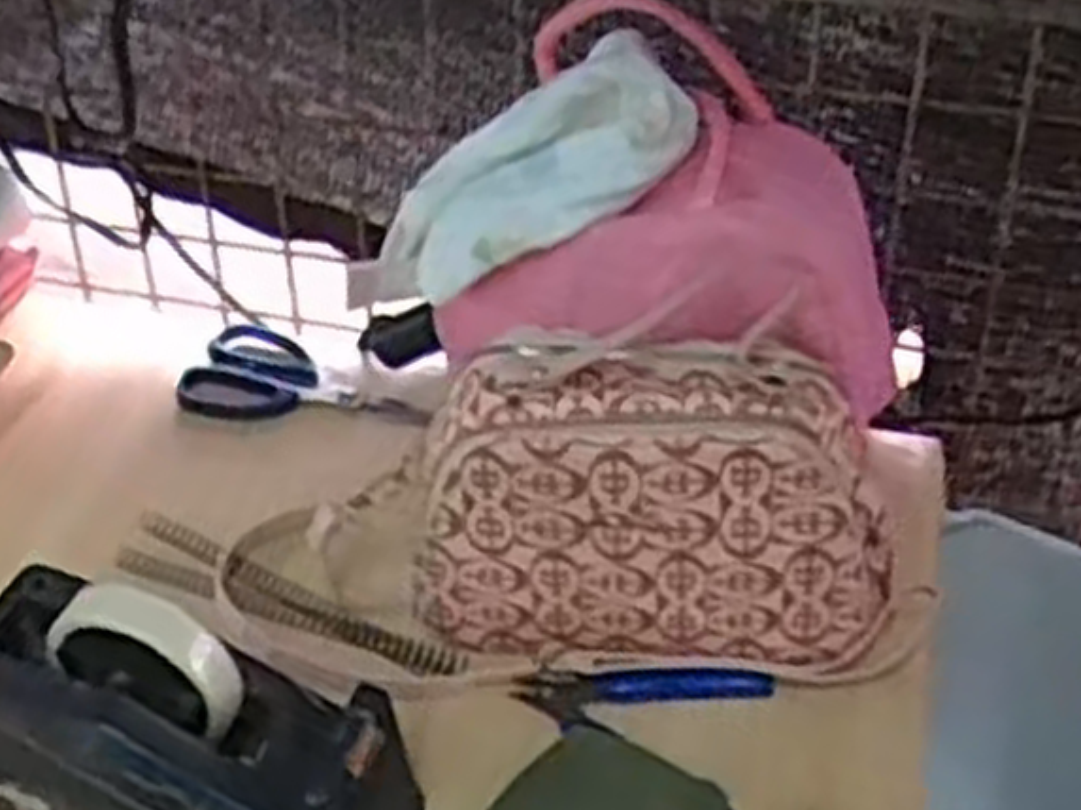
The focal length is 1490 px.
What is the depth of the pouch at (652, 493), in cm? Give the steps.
Opposite edges: (421, 511), (887, 514)
Actual size: about 22.7 cm
Size in pixels = sqrt((887 - 421)^2 + (514 - 511)^2) = 466 px
Depth = focal length * actual size / size in pixels = 1490 * 22.7 / 466 = 72.6 cm
